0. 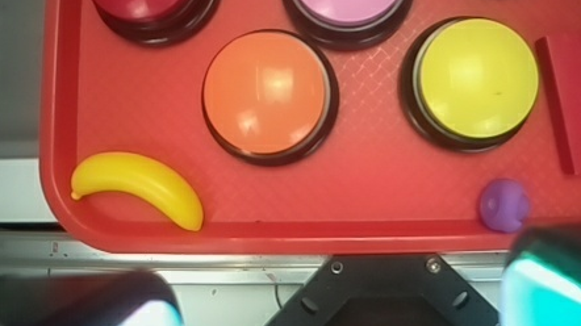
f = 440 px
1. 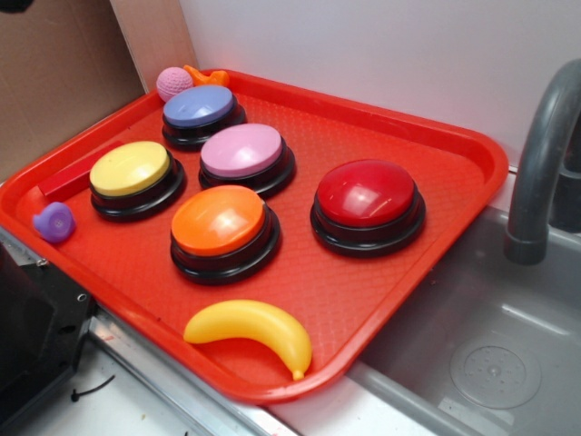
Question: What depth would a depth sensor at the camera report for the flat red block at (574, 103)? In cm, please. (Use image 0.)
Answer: ~27.3 cm

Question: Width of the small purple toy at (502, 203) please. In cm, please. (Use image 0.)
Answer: ~3.0 cm

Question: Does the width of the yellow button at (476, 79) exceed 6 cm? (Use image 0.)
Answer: yes

